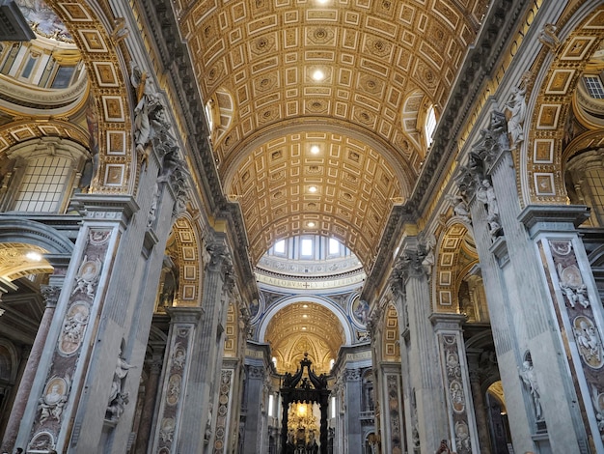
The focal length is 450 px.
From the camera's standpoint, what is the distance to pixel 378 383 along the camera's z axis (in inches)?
834

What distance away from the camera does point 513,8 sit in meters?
9.00

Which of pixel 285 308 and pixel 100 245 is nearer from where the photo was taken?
pixel 100 245

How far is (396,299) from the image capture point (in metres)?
17.7

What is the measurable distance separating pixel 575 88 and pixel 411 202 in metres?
7.66

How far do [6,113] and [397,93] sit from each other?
1198cm

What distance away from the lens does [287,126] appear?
18766 millimetres

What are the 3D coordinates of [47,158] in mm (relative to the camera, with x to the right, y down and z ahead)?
(-6715, -1797, 11797)

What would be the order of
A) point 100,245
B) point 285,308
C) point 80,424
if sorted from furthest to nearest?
1. point 285,308
2. point 100,245
3. point 80,424

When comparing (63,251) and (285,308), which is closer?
(63,251)

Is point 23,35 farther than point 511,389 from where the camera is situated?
No

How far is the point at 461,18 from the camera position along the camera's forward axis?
11742 millimetres

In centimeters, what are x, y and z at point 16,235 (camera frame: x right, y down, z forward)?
(-620, 18, 971)

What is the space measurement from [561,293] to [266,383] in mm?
34903

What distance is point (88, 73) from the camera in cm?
862

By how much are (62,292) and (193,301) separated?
692 centimetres

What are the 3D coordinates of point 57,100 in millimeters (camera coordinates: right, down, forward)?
(-6079, -3130, 11102)

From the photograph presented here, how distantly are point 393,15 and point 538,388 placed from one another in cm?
1106

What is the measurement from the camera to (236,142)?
17.9 m

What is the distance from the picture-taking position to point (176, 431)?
12758mm

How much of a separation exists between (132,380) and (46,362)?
2026mm

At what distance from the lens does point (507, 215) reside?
916 centimetres

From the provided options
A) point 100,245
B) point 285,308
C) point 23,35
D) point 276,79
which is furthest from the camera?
point 285,308
